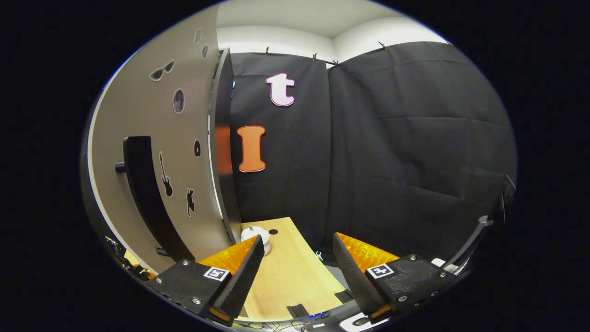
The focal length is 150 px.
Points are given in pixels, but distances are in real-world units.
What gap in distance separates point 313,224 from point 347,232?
0.405 feet

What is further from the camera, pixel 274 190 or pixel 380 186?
pixel 274 190

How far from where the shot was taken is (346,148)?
1.249 ft

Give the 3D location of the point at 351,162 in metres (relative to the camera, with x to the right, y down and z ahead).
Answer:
(0.147, -0.021, 0.373)

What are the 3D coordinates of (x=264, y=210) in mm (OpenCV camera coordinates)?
(-91, 131, 399)

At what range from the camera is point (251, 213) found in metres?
0.39

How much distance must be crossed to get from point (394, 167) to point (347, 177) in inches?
5.62

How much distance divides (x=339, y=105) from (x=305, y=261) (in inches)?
17.56

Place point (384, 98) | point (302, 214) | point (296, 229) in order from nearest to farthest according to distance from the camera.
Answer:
1. point (384, 98)
2. point (296, 229)
3. point (302, 214)

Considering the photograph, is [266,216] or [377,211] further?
[266,216]

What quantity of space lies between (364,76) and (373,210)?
39.2 cm

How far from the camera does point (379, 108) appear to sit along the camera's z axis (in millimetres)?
275

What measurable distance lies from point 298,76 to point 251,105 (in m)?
0.17

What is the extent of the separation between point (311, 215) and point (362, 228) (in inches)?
6.68

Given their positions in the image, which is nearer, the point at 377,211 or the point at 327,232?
the point at 377,211

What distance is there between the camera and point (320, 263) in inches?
8.49

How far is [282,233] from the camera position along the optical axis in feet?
1.07

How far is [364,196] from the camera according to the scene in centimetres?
34.4

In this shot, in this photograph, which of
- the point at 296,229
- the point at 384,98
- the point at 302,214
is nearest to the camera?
the point at 384,98

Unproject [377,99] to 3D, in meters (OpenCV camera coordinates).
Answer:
(0.191, -0.185, 0.271)

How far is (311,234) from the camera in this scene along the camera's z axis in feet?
1.58

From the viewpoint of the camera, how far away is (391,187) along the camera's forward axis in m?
0.28

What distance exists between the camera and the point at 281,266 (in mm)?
213
